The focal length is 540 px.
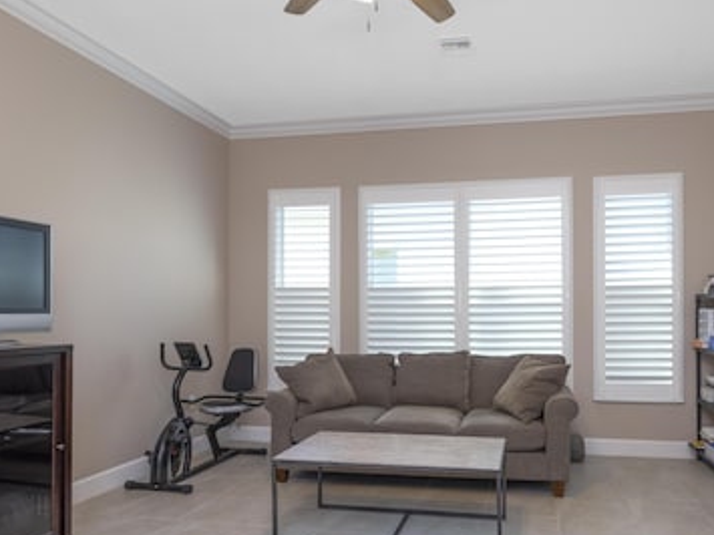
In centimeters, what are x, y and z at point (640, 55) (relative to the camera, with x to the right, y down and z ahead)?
(198, -146, 366)

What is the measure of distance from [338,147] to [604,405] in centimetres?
336

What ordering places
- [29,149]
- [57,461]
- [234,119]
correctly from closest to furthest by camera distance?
[57,461], [29,149], [234,119]

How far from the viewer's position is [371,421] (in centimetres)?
385

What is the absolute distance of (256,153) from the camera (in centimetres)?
552

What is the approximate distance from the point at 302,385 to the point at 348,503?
40.1 inches

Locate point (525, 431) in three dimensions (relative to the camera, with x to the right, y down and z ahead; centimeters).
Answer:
(116, 112, 348)

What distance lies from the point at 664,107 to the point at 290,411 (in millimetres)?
3929

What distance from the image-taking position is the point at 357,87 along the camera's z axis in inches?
176

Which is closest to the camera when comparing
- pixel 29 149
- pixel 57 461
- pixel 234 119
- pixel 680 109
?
pixel 57 461

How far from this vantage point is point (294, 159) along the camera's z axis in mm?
5400

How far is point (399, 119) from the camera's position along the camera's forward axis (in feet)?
16.6

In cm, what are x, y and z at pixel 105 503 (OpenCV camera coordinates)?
(-161, 156, 365)

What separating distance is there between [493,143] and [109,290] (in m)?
3.29

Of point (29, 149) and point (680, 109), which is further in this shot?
point (680, 109)

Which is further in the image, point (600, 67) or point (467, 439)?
point (600, 67)

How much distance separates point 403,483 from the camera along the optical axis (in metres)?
3.86

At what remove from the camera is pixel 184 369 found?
4.19m

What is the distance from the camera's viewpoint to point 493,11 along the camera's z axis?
3.29 m

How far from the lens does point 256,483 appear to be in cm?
398

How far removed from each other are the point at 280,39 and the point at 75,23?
1226 millimetres

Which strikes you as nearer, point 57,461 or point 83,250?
point 57,461

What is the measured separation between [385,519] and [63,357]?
1969 millimetres
